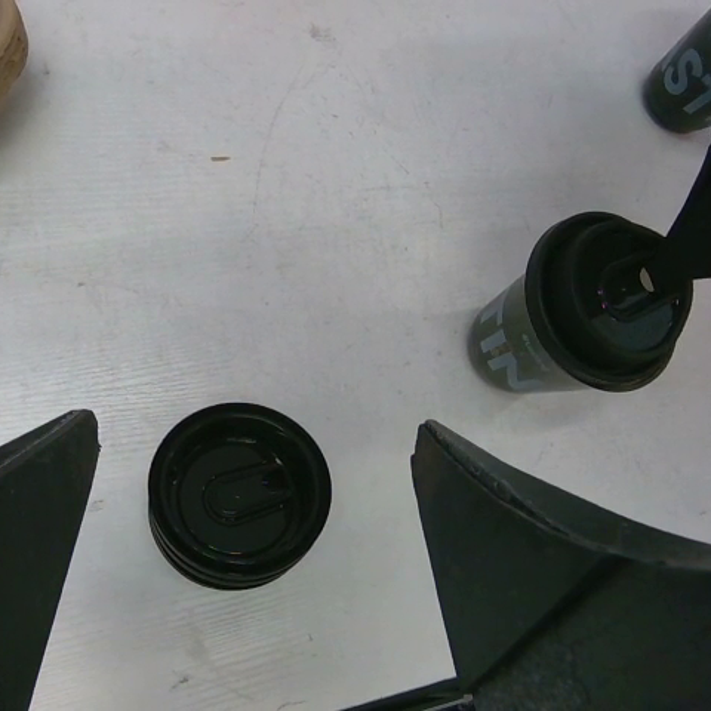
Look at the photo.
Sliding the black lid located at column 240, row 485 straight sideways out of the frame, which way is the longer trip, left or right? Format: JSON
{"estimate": "right"}
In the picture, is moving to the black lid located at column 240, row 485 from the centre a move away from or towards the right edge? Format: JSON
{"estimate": "away from"}
